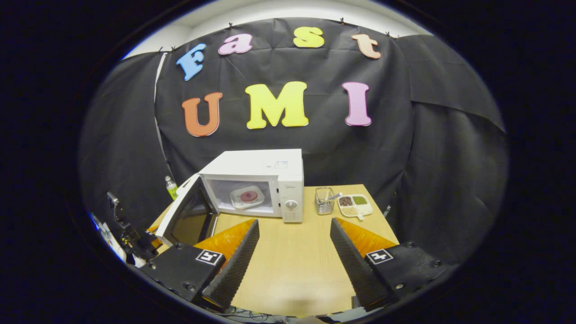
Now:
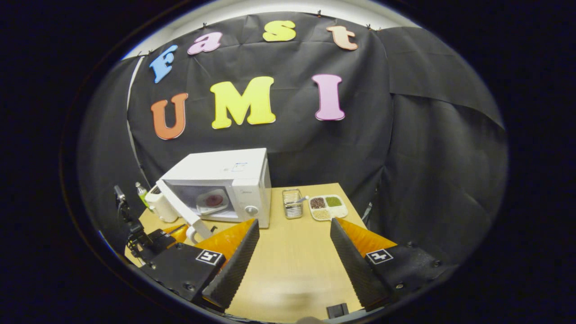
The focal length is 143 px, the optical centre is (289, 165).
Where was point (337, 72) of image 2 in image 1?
[364, 80]
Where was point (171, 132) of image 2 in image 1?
[203, 129]
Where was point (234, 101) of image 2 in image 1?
[269, 103]
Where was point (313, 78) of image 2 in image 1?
[343, 85]
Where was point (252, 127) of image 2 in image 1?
[286, 129]
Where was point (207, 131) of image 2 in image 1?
[241, 130]
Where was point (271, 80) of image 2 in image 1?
[304, 85]
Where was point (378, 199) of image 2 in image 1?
[396, 201]
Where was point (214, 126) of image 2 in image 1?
[249, 126]
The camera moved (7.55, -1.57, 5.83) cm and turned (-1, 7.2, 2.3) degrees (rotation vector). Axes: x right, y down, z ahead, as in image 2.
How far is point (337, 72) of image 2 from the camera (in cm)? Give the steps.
In image 1: (364, 80)
Lens distortion: too large to triangulate
Depth ≈ 60.6 cm
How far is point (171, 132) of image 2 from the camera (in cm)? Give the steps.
In image 1: (203, 129)
Lens distortion: too large to triangulate
Depth ≈ 59.7 cm
